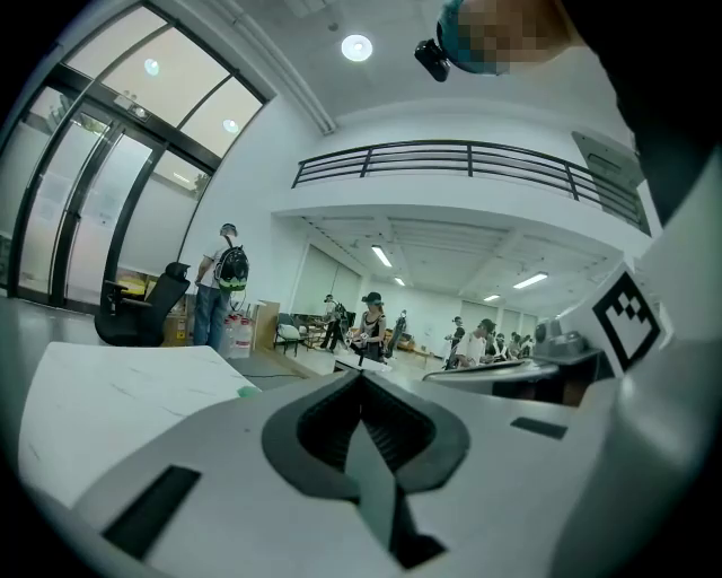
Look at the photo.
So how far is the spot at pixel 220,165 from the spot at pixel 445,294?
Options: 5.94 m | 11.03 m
5.94 m

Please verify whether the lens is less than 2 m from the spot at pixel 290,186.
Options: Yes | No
No

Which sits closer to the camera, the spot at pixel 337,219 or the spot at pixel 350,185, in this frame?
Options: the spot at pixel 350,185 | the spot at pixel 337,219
the spot at pixel 350,185

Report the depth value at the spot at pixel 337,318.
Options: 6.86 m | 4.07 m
4.07 m

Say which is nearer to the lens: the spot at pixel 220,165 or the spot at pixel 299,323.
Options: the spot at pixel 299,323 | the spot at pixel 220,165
the spot at pixel 220,165

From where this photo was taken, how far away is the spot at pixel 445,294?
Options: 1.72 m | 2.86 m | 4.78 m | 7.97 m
4.78 m

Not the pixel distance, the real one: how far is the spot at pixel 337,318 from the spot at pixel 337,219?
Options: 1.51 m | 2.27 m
2.27 m

